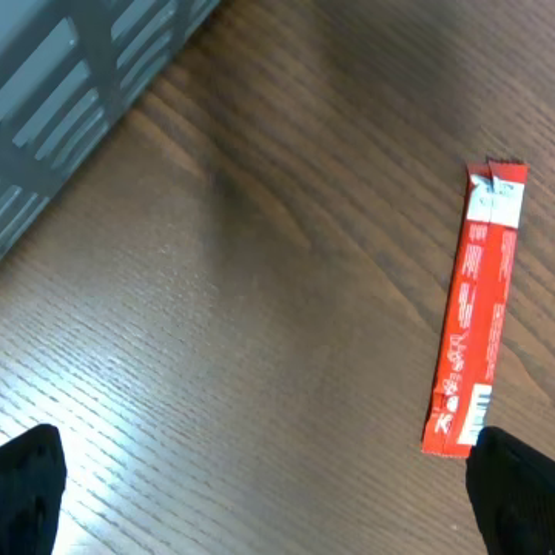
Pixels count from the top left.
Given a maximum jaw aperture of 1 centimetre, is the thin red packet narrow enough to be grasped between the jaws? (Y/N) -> N.
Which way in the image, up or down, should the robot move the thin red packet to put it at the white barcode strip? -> Down.
